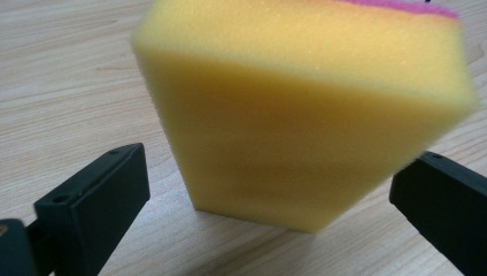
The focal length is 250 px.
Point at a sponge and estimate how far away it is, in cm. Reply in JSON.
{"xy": [308, 90], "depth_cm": 5.1}
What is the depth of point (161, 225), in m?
0.135
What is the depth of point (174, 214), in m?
0.138
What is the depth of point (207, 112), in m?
0.063
